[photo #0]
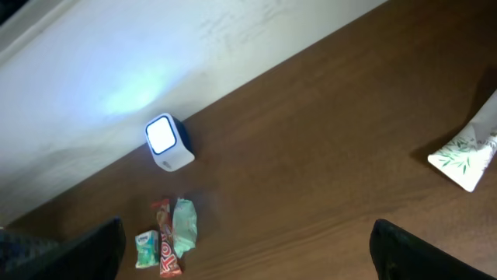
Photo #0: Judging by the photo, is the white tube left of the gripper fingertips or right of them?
right

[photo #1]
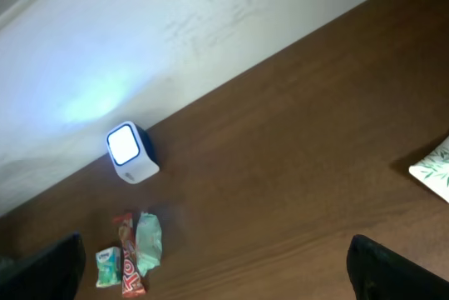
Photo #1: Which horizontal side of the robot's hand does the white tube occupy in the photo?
right

